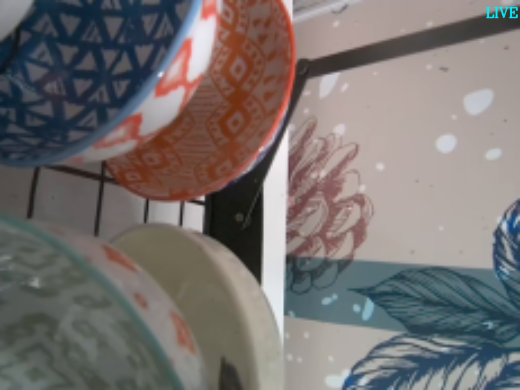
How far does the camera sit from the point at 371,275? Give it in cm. 50.4 cm
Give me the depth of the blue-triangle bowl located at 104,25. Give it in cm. 14.5 cm
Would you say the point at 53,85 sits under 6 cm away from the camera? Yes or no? No
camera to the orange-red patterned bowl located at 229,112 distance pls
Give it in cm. 16.6 cm
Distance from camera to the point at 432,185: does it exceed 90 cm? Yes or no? No
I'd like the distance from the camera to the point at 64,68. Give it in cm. 14.3 cm
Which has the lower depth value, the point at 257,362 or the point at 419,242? The point at 257,362
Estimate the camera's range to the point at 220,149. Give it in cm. 16.1 cm
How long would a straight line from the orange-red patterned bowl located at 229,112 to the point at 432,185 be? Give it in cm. 40.4 cm
